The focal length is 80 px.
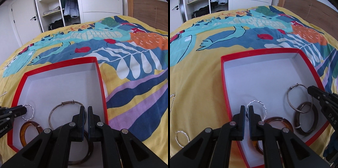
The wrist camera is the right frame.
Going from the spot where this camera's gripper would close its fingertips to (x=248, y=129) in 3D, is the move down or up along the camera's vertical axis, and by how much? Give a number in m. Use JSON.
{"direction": "down", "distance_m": 0.034}

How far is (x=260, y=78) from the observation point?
0.163m

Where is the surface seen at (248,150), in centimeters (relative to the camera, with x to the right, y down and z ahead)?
(-0.7, 10.6, 9.5)

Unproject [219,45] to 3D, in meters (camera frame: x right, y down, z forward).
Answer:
(-0.102, -0.119, 0.204)

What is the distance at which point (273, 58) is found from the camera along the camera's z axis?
183mm

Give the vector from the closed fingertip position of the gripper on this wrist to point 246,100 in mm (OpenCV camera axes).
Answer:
(-1, -10, 9)

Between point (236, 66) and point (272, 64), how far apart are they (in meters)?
0.086

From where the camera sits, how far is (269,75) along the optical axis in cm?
16.9

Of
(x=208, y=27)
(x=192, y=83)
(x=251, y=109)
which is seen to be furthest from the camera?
(x=208, y=27)

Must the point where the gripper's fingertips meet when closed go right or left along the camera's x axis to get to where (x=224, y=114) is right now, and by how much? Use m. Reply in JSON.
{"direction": "left", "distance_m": 0.038}

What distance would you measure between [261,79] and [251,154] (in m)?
0.145

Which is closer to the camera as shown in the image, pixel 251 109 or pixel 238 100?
pixel 251 109

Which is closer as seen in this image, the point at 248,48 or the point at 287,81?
the point at 287,81

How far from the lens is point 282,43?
234 millimetres

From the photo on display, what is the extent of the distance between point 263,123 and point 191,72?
0.190m

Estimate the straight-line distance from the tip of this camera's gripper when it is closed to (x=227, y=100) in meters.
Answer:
0.035

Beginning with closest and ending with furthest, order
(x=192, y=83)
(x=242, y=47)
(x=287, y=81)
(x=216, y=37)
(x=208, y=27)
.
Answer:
(x=192, y=83), (x=287, y=81), (x=242, y=47), (x=216, y=37), (x=208, y=27)

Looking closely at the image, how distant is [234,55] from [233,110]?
3.94 inches

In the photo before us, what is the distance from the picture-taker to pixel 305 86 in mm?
167

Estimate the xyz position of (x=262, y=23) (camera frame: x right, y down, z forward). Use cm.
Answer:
(5.8, -33.3, 34.7)

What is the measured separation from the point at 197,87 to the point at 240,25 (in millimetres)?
333

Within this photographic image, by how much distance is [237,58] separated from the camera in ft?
0.490

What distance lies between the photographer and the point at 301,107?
5.52 inches

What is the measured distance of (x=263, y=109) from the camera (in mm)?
135

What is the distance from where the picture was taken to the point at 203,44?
0.674ft

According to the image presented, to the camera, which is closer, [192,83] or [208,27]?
[192,83]

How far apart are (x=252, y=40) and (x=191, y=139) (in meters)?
0.305
